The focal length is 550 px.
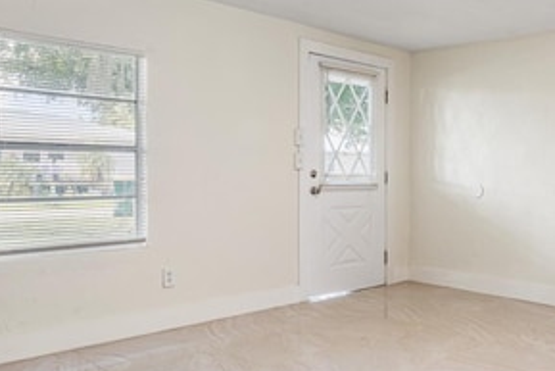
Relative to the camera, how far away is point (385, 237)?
558 centimetres

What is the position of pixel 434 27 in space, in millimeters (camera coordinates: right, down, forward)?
(1379, -1372, 4655)

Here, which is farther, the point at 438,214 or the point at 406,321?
the point at 438,214

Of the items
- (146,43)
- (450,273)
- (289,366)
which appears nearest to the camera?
(289,366)

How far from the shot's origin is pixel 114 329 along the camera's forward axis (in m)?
4.02

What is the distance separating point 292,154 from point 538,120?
2.21 metres

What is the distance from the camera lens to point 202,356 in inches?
141

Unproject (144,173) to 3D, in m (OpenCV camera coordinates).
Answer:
(-0.87, -0.08, 4.13)

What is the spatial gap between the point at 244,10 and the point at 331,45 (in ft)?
3.00

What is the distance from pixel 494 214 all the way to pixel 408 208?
1045 millimetres

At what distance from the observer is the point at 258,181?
15.3 ft

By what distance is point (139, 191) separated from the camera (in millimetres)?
4142

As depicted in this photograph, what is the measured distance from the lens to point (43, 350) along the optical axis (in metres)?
3.76

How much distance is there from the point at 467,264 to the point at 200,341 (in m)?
2.72

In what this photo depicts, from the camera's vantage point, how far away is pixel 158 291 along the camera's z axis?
420 cm

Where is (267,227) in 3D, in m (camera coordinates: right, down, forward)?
(-0.04, 0.35, 4.71)

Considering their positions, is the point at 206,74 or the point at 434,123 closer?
the point at 206,74

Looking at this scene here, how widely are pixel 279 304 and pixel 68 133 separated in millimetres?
2077

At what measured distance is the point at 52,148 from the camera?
3814 mm

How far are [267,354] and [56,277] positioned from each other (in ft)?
4.61

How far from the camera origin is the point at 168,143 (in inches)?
166

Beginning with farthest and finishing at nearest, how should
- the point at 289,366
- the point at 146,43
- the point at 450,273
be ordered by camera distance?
the point at 450,273 → the point at 146,43 → the point at 289,366
